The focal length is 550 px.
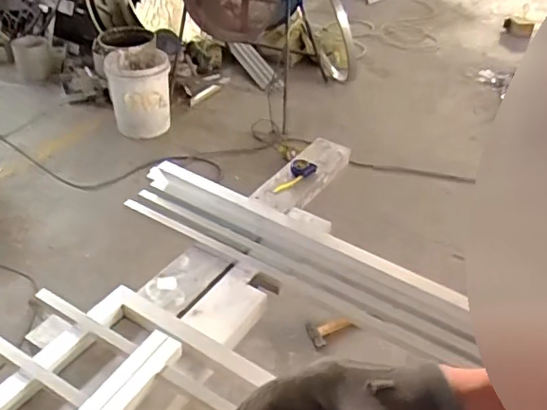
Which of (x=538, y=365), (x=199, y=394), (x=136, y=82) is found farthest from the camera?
(x=136, y=82)

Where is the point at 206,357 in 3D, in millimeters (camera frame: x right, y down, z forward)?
(-138, 315, 1142)

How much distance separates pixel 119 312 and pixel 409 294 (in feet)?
2.18

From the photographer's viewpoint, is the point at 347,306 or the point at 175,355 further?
the point at 347,306

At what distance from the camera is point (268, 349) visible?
1805 mm

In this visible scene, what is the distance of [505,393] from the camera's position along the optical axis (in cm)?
124.0

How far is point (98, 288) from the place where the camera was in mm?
2111

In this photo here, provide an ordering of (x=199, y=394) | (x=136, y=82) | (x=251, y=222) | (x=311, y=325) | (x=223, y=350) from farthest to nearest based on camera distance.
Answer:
(x=136, y=82) → (x=311, y=325) → (x=251, y=222) → (x=223, y=350) → (x=199, y=394)

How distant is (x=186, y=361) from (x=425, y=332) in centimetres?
54.7

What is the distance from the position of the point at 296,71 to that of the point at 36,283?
1503 mm

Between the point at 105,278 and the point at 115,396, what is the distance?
1.14 metres

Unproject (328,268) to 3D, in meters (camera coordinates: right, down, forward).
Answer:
(0.131, 0.152, 1.323)

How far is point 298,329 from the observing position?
181.2 cm

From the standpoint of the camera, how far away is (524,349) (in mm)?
1272

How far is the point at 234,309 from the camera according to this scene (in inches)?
51.02

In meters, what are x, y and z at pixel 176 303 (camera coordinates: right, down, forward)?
(-0.230, 0.233, 1.305)

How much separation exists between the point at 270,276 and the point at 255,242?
0.11 m

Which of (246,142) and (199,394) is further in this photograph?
(246,142)

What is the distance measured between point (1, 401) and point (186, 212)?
2.096 ft

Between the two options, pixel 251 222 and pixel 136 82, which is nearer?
pixel 251 222

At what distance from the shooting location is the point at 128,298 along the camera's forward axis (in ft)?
4.06

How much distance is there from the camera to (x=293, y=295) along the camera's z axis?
139.0 centimetres

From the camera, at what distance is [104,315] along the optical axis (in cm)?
125.1
